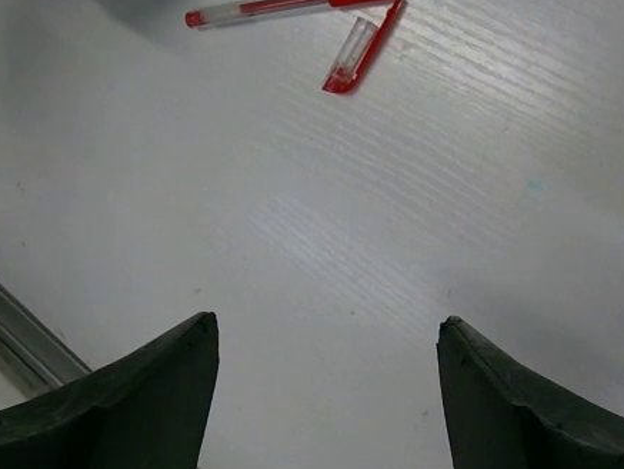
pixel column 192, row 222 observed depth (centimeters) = 32
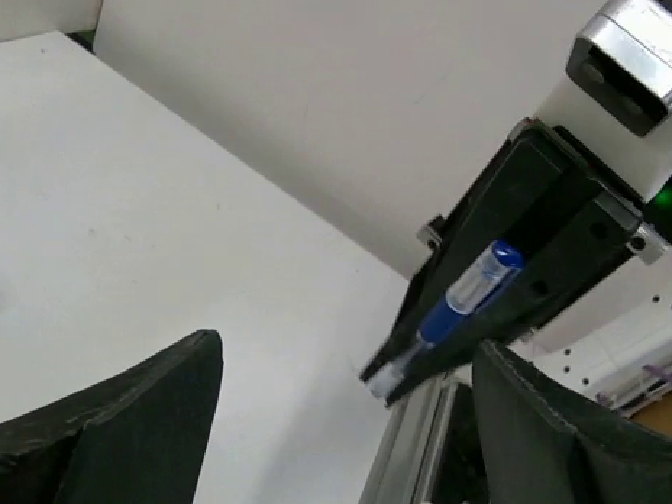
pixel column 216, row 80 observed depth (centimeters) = 90
